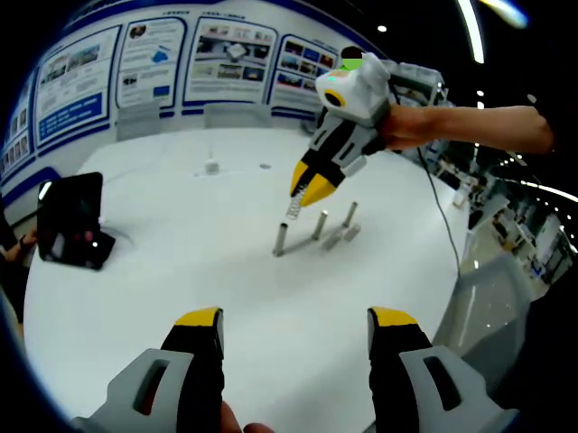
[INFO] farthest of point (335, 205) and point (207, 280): point (335, 205)
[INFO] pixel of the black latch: not in this picture
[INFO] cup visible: no
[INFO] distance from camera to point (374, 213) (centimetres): 48
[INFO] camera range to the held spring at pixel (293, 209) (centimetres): 25
